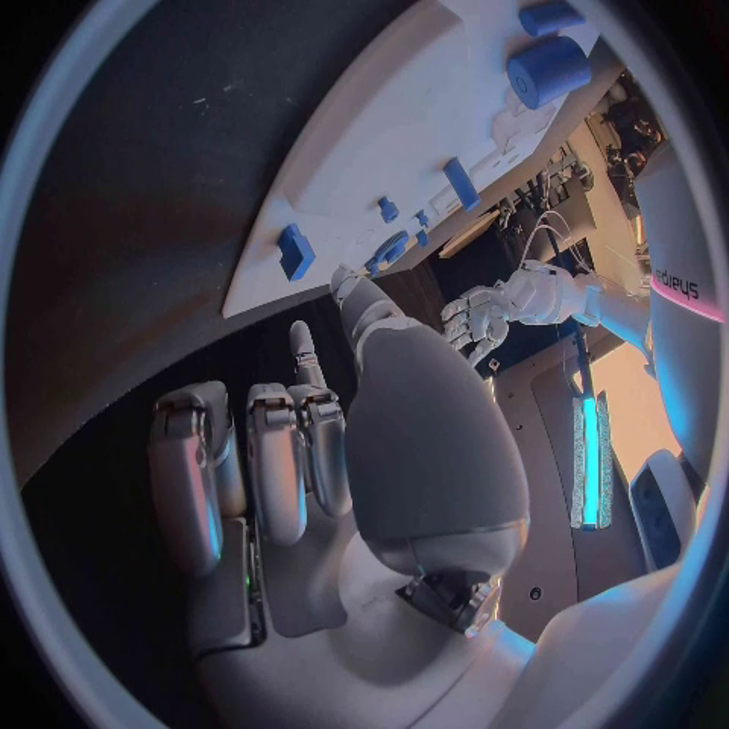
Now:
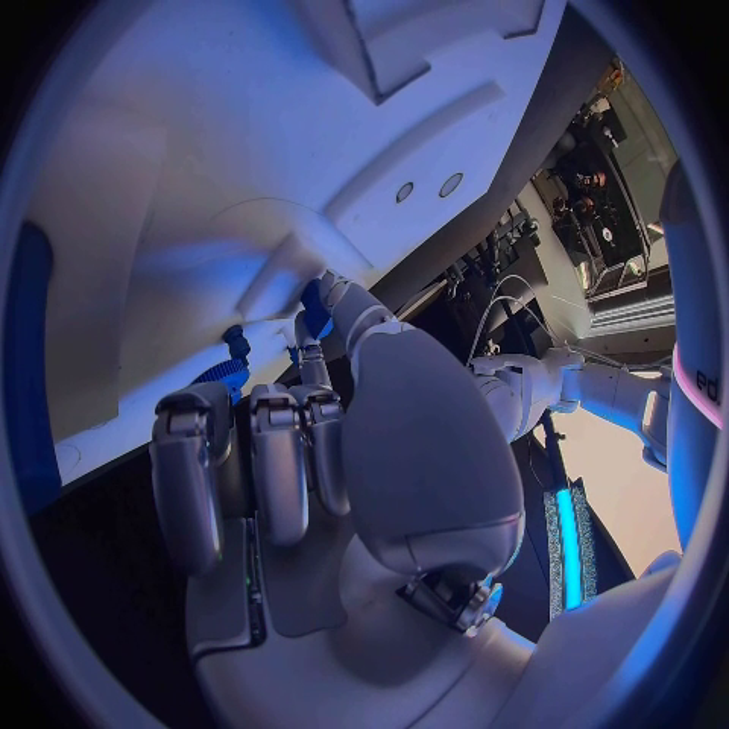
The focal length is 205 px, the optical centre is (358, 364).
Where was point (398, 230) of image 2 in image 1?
[488, 177]
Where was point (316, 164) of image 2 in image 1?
[476, 157]
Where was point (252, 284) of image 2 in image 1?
[440, 192]
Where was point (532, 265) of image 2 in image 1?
[581, 208]
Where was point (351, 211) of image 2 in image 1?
[479, 172]
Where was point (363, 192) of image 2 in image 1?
[485, 166]
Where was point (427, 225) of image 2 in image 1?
[499, 174]
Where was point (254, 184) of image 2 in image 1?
[463, 161]
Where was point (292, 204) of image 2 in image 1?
[465, 167]
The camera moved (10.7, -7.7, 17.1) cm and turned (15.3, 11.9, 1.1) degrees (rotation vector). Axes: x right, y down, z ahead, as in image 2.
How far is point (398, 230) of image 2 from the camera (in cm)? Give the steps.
Same point in image 1: (488, 177)
Lens distortion: too large to triangulate
Estimated depth: about 13.7 cm
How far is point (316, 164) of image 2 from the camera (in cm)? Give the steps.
Same point in image 1: (476, 157)
Lens distortion: too large to triangulate
Estimated depth: about 6.4 cm
